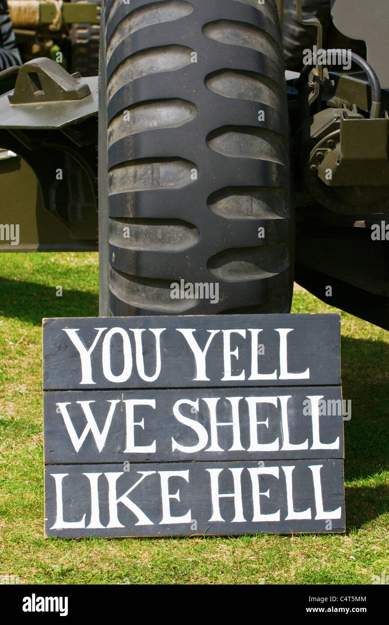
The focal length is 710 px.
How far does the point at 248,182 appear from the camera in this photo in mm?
1948

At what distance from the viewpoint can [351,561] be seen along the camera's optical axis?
1.95 metres

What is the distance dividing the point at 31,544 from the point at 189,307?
2.71 feet

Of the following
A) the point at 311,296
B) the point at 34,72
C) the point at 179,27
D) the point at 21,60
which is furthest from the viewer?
the point at 21,60

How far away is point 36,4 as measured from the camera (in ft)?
38.3

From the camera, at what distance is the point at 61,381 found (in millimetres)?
2061

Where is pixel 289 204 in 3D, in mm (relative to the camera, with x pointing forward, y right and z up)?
(2154, 291, 330)

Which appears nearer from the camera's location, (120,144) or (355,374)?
(120,144)

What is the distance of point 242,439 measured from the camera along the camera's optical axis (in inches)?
80.7

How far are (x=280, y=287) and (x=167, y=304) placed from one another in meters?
0.34

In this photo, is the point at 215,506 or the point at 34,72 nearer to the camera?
the point at 215,506

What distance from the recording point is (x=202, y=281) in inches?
77.5

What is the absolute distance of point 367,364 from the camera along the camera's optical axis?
4.30 metres

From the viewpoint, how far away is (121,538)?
205 cm

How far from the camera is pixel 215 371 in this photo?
2055 mm

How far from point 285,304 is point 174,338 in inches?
14.4

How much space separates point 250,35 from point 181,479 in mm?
1285

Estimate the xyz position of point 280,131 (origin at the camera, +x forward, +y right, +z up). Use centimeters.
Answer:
(204, 25, 52)

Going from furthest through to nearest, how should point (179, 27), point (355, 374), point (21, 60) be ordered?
1. point (21, 60)
2. point (355, 374)
3. point (179, 27)

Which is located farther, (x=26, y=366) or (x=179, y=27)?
(x=26, y=366)

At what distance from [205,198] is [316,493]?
0.91 metres

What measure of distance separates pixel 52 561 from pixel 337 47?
2.19m

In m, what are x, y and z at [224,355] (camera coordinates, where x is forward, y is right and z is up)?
(2.06, 0.09, -0.13)
